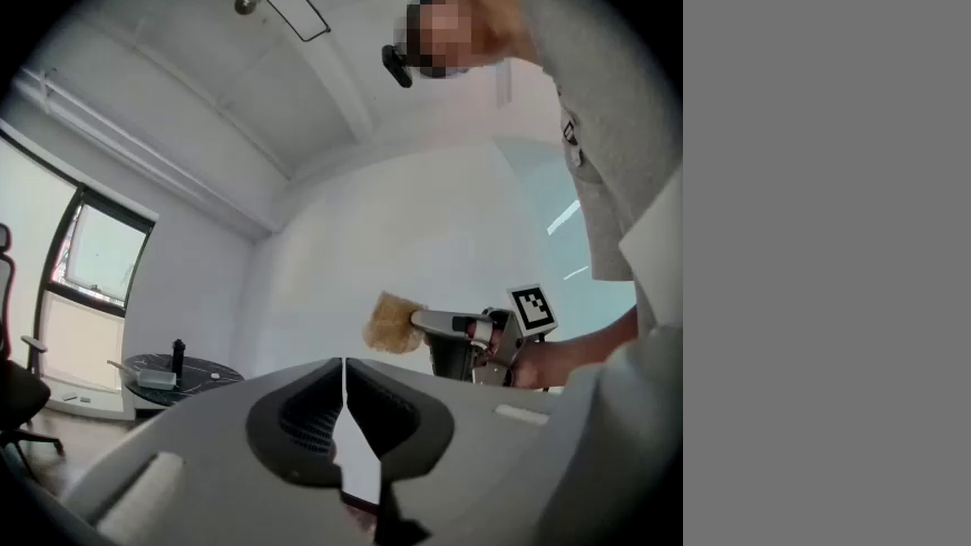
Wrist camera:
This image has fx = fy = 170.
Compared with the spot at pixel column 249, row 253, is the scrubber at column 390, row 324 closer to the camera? Yep
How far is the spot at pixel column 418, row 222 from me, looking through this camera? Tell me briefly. Depth: 0.98 m.
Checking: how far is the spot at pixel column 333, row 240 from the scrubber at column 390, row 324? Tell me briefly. Roughly 1.10 m in a straight line.
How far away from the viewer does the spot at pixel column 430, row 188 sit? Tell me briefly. It's roughly 1.01 m from the lens.
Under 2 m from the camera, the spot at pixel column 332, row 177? Yep
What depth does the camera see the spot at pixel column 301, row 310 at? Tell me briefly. It's about 1.17 m away.
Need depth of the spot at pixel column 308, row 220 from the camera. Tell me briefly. About 1.53 m from the camera.
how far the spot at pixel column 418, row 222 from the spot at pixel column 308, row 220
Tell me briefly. They're about 0.98 m apart.
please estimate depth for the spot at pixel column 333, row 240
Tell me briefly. The spot at pixel column 333, row 240 sits about 1.26 m away.
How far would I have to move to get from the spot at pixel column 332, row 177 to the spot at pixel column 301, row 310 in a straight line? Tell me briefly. Best guess: 1.35 m.
